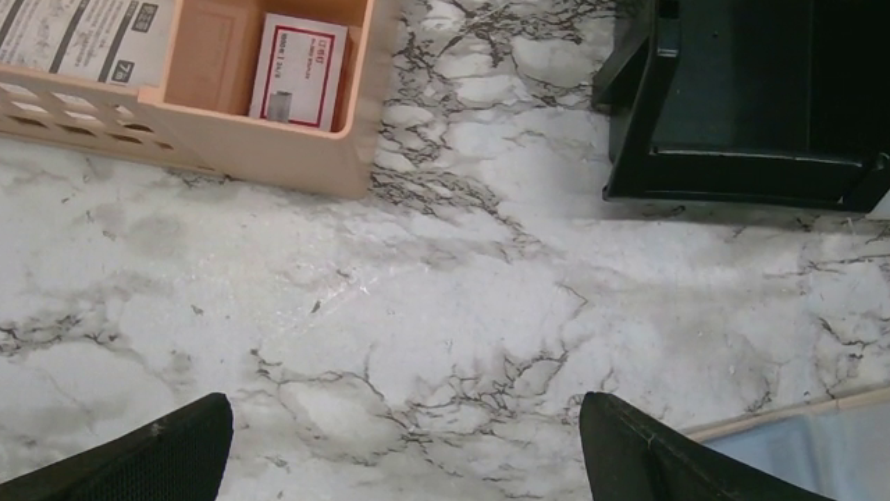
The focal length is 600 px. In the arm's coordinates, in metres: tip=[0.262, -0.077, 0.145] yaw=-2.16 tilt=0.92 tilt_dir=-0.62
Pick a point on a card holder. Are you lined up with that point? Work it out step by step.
Card holder: pixel (862, 448)
Going straight down, the gripper lands at: (404, 382)
Offset right in the image ~ 0.212 m
Offset up in the image ~ -0.030 m
Image right, in the arm's axes = (cos(yaw), sin(yaw)) = (cos(-2.16), sin(-2.16)) = (-0.556, -0.831)
Image up, in the arm's axes = (-sin(yaw), cos(yaw)) = (0.831, -0.556)
Move = offset right * image right + offset up * image up = 0.212 * (-0.556, -0.831) + (-0.030) * (0.831, -0.556) = (-0.143, -0.159) m
Target = tip + move = (0.262, -0.077) + (-0.143, -0.159) = (0.119, -0.236) m
Length of the move = sqrt((-0.143)**2 + (-0.159)**2) = 0.214 m
Lined up (within 0.02 m)? 0.214 >= 0.02, so no
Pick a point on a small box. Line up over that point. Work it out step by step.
Small box: pixel (301, 71)
Going straight down, the gripper lands at: (404, 382)
Offset right in the image ~ -0.046 m
Offset up in the image ~ 0.140 m
Image right, in the arm's axes = (cos(yaw), sin(yaw)) = (cos(-2.16), sin(-2.16)) = (-0.556, -0.831)
Image up, in the arm's axes = (-sin(yaw), cos(yaw)) = (0.831, -0.556)
Move = offset right * image right + offset up * image up = -0.046 * (-0.556, -0.831) + 0.140 * (0.831, -0.556) = (0.142, -0.040) m
Target = tip + move = (0.262, -0.077) + (0.142, -0.040) = (0.404, -0.117) m
Length of the move = sqrt(0.142**2 + (-0.040)**2) = 0.148 m
Lined up before the move (within 0.02 m)? 0.148 >= 0.02, so no
